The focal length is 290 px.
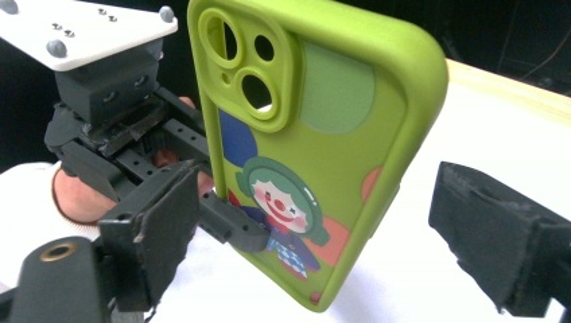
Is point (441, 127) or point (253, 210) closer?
point (253, 210)

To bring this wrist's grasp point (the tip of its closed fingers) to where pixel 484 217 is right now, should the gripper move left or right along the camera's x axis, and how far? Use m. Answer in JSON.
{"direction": "right", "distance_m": 0.045}

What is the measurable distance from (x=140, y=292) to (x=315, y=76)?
69 mm

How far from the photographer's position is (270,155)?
0.091 meters

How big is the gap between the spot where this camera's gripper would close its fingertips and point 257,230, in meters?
0.039

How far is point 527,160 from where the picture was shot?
1.037 feet

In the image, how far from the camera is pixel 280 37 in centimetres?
6.1

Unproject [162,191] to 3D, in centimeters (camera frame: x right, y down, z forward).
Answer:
(-3.5, 0.9, 8.3)

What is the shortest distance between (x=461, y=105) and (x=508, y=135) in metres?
0.082

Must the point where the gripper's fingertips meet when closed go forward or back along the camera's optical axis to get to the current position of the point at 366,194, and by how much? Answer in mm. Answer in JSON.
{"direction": "back", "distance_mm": 38}

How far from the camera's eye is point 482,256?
81 mm

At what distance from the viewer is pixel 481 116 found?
0.387 meters

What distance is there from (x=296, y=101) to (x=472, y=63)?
1682 mm

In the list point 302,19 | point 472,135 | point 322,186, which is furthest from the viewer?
point 472,135

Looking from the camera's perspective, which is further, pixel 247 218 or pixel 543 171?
pixel 543 171

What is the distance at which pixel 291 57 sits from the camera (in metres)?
0.062

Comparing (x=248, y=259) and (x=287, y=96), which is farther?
(x=248, y=259)

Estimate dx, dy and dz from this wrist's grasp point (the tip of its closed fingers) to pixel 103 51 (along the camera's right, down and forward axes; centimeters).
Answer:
(-8.2, -5.0, 0.5)

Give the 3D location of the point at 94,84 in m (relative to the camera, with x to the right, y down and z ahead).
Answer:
(-0.090, -0.036, 0.137)

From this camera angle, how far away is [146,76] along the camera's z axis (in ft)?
0.544

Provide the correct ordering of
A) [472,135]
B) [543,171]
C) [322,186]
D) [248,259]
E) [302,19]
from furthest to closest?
[472,135] → [543,171] → [248,259] → [322,186] → [302,19]

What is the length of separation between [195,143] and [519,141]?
1.199 ft

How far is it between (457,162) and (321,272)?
0.940 ft

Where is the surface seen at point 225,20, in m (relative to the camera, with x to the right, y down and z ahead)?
(-0.014, -0.033, 0.069)

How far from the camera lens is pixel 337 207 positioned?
85 mm

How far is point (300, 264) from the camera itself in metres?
0.134

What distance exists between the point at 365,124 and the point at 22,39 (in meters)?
0.130
